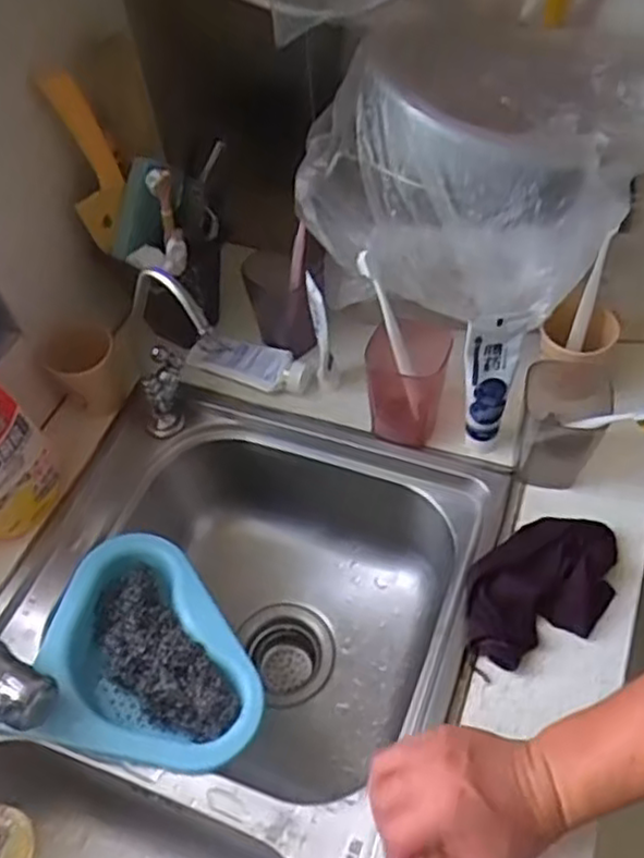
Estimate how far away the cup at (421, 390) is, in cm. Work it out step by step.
Edge pixels: (415, 319), (388, 441)
True span ≈ 12.7 cm
Span in the image = √((415 − 388)² + (441 − 319)²) = 125 px
Focal length ≈ 750 px
Depth = focal length × true span / span in the image = 750 × 12.7 / 125 = 76.2 cm
